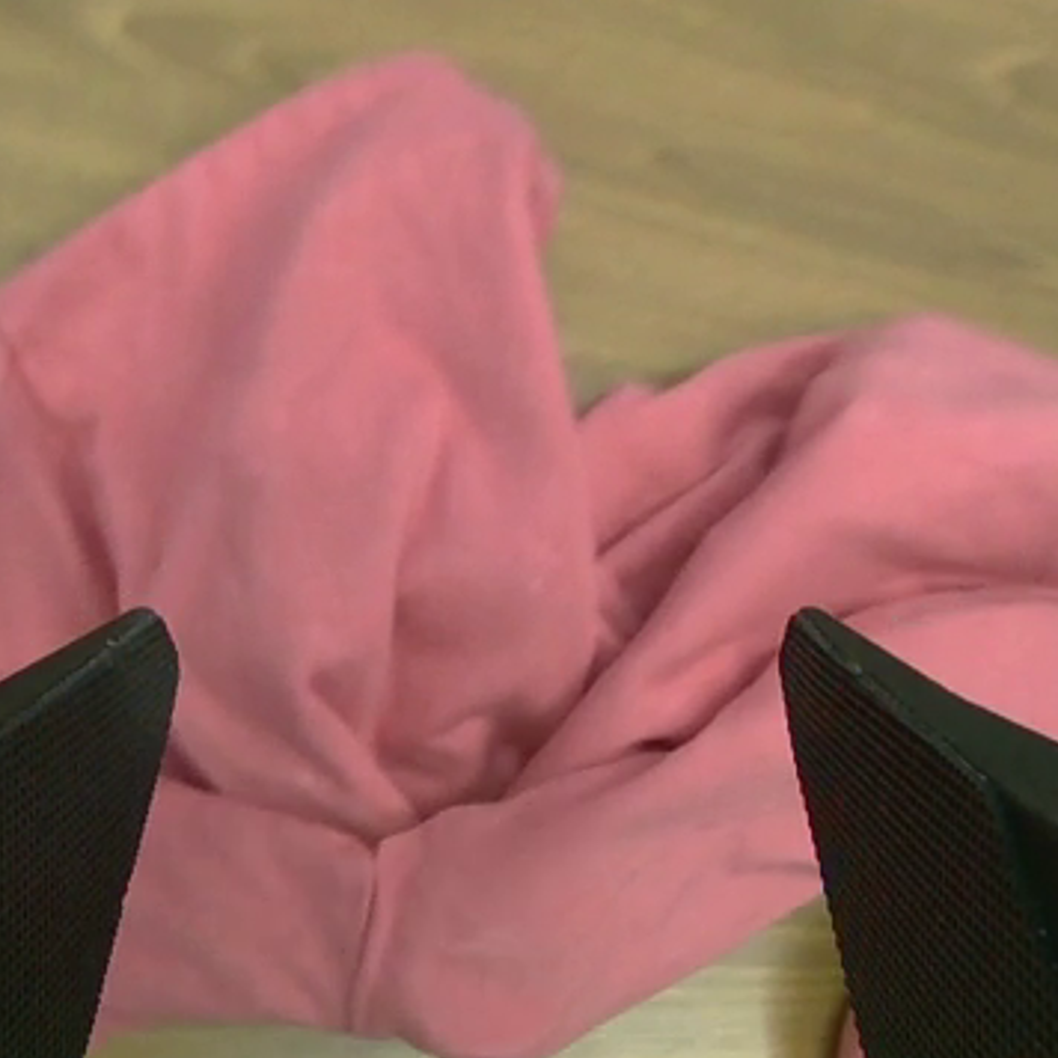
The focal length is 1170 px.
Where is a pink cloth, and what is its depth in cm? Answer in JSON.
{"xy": [482, 797], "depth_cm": 25.3}
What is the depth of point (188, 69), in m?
0.295
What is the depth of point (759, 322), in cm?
35.0
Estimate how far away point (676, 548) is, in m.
0.271
